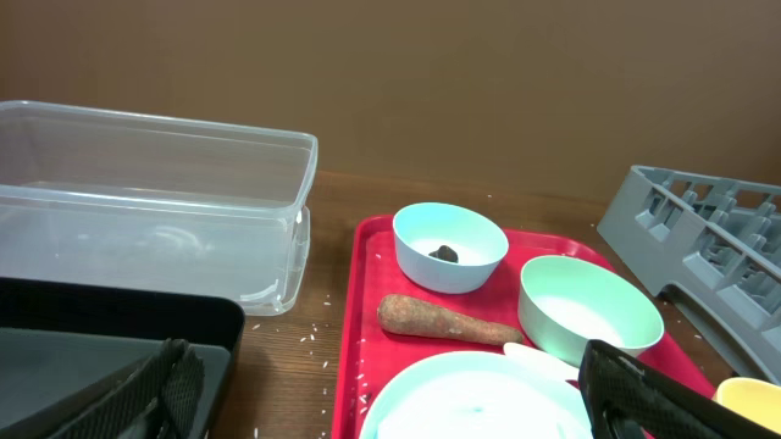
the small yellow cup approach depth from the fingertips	0.10 m
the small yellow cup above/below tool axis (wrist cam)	down 0.13 m
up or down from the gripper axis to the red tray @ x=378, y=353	down
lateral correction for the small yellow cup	right
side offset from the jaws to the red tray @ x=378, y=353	left 0.01 m
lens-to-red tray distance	0.32 m
